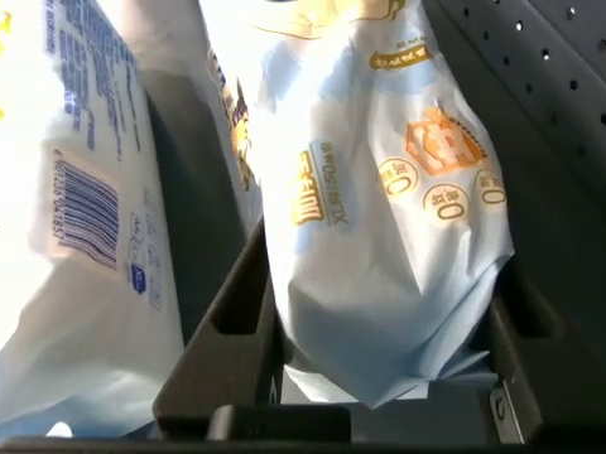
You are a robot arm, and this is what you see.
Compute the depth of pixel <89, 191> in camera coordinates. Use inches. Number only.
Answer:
4.9
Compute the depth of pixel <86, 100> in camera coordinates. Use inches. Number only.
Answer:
5.6
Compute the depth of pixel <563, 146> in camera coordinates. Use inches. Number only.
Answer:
9.0
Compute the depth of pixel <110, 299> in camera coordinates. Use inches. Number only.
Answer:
4.7
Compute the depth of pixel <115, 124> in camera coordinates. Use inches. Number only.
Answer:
6.1
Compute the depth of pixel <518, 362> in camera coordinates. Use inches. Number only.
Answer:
3.0
